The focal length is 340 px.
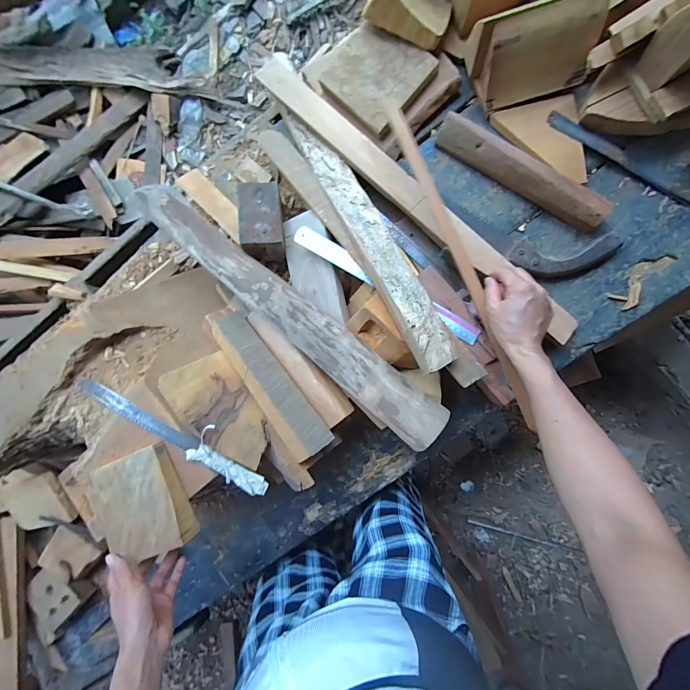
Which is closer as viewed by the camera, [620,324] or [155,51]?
[620,324]

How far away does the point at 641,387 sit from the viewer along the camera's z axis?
106.5 centimetres

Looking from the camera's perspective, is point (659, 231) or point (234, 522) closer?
point (659, 231)

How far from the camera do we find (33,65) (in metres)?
1.206

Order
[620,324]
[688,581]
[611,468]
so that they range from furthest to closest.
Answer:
1. [620,324]
2. [611,468]
3. [688,581]

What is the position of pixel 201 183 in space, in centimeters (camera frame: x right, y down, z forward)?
(-25.9, -29.2, 61.8)

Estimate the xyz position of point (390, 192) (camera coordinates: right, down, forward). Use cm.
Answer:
(7.2, -24.4, 54.6)

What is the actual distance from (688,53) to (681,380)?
3.019 ft

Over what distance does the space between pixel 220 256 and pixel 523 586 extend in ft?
4.751

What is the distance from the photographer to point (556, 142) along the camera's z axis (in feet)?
1.794

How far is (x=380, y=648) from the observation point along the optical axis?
0.333 m

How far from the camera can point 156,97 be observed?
1.178 m

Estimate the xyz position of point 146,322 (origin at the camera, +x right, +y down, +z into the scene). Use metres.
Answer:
(-0.318, -0.036, 0.549)

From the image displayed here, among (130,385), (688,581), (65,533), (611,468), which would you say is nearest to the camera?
(688,581)

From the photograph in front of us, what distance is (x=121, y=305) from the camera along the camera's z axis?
544 millimetres

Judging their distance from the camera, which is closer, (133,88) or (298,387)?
(298,387)

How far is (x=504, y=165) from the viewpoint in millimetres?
540

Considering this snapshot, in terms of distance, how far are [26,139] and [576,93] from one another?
1.709 meters

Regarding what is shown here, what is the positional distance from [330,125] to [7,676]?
1136 millimetres

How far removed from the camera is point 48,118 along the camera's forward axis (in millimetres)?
1239

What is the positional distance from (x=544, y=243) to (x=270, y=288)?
0.452m

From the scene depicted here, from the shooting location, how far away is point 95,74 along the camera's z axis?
1.210 meters

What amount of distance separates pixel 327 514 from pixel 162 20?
1704 mm
